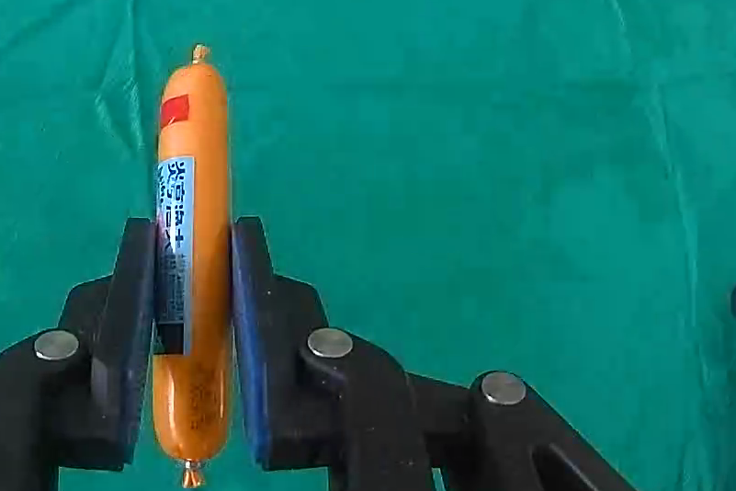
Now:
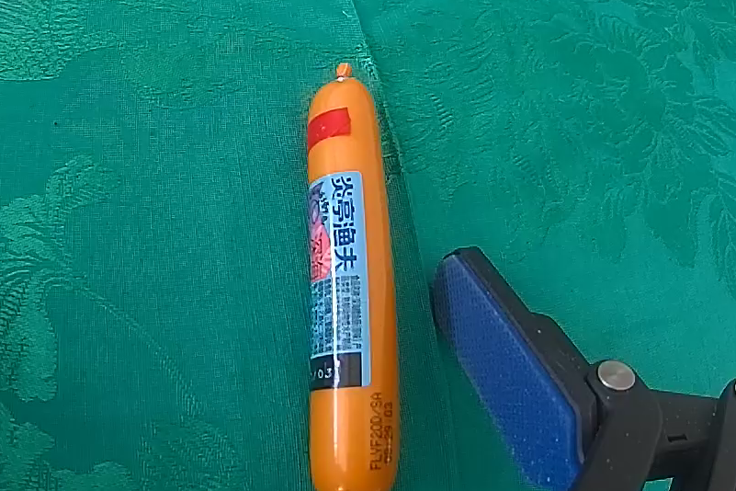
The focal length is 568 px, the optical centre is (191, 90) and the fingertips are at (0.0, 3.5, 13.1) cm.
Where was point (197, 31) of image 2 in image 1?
[1, 225]
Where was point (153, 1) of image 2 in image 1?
out of view
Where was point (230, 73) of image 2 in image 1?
[29, 272]
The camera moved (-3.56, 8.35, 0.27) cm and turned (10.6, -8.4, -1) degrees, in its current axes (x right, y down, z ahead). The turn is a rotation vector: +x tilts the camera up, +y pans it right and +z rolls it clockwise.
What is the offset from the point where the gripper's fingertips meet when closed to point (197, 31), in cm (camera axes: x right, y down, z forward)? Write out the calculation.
Match in image 1: (1, 225)
Lens distortion: small
Without the rotation = (1, 225) rotated by (-10.6, 8.4, 1) degrees = (78, 332)
Parallax in y = 332 - 31 = 301 px
Pixels from centre = 332 - 90 = 242 px
Depth = (focal length · move down - pixels from centre · move ahead) / parallax = (568 · 8.35 - 242 · 0.27) / 301 = (4742.8 - 65.34) / 301 = 4677.46 / 301 = 15.5 cm
Right of the camera = (x - centre x) · depth / focal length = (197 - 191) · 15.5 / 568 = 0.2 cm
Down from the camera = (y - centre y) · depth / focal length = (31 - 90) · 15.5 / 568 = -1.6 cm
From the fingertips = (right, down, depth) - fingertips = (0.2, -1.6, 15.5) - (0.0, 3.5, 13.1) = (0.2, -5.1, 2.4) cm
If I closed now, would that point be between the fingertips? no
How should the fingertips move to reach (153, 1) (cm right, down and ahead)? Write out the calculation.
Match in image 1: out of view, so can't triangulate
Estimated depth ≈ 15.8 cm
Right of the camera = (x - centre x) · depth / focal length = (153 - 191) · 15.8 / 568 = -1.1 cm
Down from the camera = (y - centre y) · depth / focal length = (1 - 90) · 15.8 / 568 = -2.5 cm
From the fingertips = (right, down, depth) - fingertips = (-1.1, -2.5, 15.8) - (0.0, 3.5, 13.1) = (-1.1, -6.0, 2.7) cm
If I closed now, would that point be between the fingertips? no
